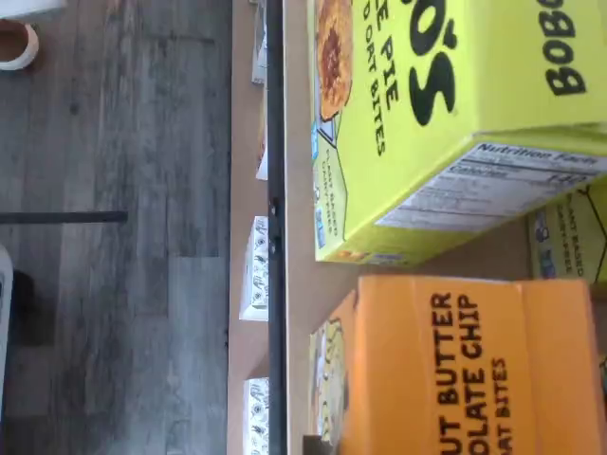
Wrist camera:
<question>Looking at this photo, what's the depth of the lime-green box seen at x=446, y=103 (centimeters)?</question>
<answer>~14.6 centimeters</answer>
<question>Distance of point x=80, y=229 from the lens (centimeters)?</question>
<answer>~96.4 centimeters</answer>
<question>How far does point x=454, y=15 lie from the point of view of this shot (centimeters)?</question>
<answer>~14.3 centimeters</answer>
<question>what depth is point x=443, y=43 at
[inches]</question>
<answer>~5.8 inches</answer>
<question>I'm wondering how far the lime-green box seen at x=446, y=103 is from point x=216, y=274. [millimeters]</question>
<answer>~869 millimeters</answer>
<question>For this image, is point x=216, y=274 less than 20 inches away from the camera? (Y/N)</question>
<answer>N</answer>
